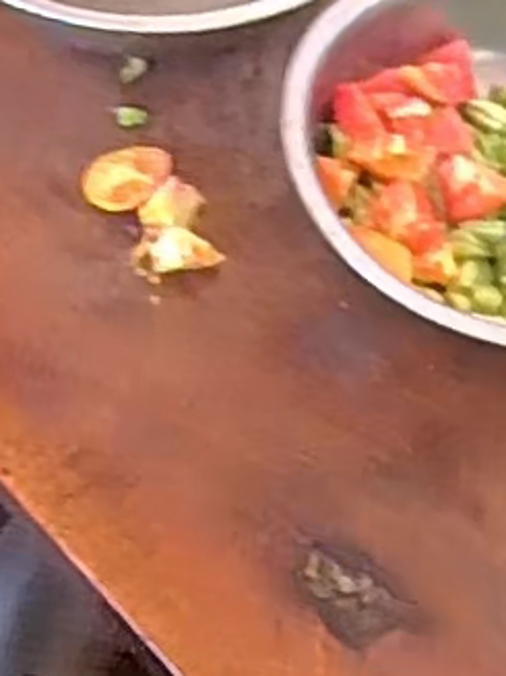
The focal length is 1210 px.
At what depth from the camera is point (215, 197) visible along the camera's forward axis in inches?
21.64

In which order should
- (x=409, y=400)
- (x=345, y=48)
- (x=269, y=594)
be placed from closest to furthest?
(x=269, y=594)
(x=409, y=400)
(x=345, y=48)

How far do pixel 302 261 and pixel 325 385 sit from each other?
0.062 metres

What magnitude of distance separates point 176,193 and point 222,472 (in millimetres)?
127

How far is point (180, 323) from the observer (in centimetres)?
51.4

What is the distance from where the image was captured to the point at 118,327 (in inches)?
20.14

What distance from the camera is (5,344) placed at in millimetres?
505

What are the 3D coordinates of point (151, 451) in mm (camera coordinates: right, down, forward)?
(-40, 45, 483)

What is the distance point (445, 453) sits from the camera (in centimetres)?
49.5

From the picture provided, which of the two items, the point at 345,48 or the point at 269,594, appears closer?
the point at 269,594

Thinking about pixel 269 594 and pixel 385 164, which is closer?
pixel 269 594

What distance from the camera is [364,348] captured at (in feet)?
1.702

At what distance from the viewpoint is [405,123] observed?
1.740ft

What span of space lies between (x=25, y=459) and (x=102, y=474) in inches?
1.24

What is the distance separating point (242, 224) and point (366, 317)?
7.0 centimetres

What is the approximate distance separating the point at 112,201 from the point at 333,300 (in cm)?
10.6

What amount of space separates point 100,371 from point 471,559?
0.166m

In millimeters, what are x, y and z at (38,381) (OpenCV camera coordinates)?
(-88, 18, 497)

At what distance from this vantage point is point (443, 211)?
1.713 feet

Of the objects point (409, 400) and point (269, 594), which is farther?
point (409, 400)

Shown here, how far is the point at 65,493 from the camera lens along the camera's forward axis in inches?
18.74

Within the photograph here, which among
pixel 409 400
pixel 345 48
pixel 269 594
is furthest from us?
pixel 345 48

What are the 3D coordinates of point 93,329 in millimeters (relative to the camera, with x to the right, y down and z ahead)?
(-67, -4, 510)
